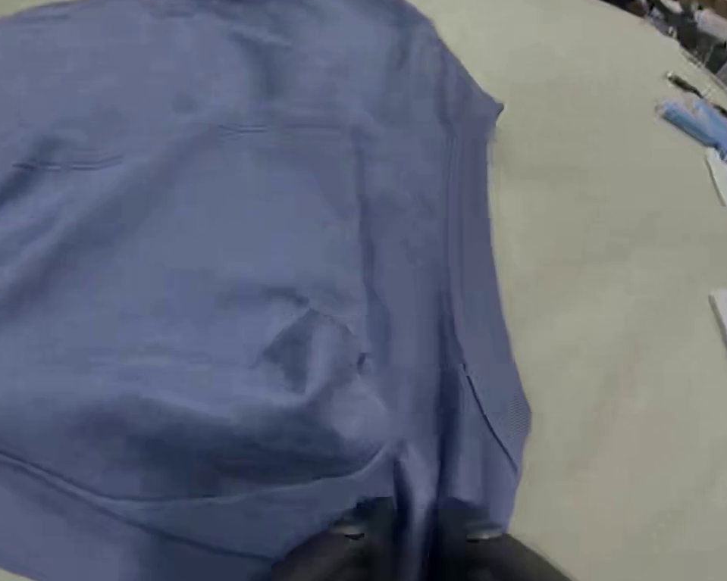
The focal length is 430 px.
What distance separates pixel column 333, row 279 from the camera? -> around 5.9 inches
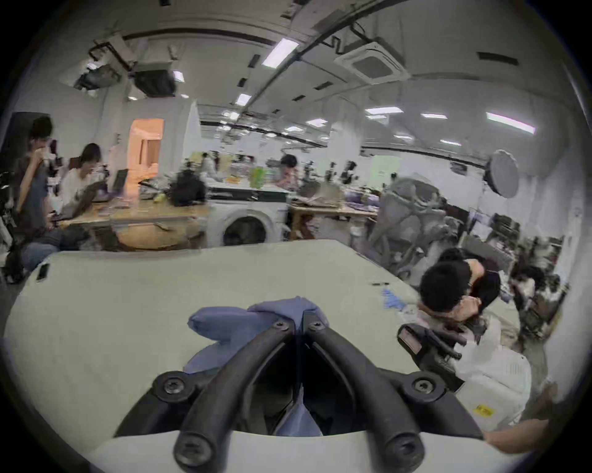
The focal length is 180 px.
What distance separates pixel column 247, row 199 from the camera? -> around 44.8 inches
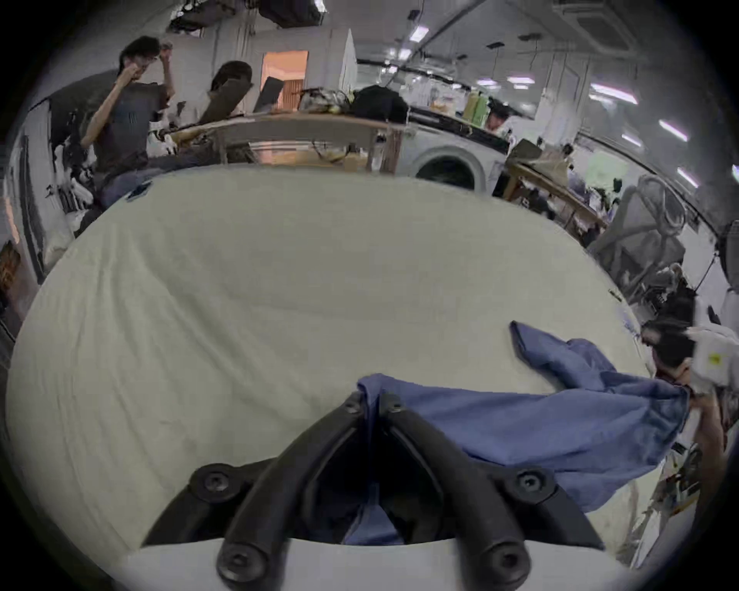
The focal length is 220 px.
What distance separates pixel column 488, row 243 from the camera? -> around 16.8 inches
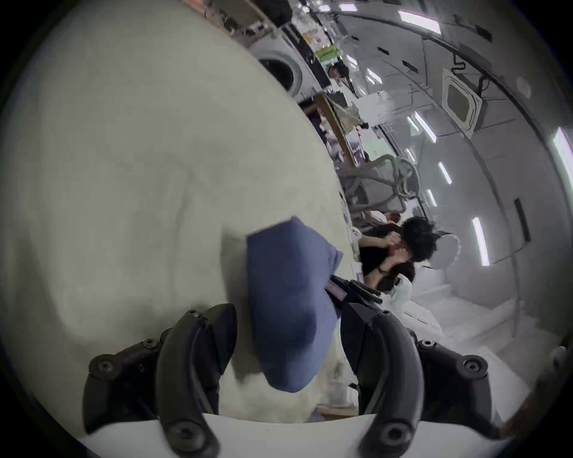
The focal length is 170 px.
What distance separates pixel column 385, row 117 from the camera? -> around 197.9 inches
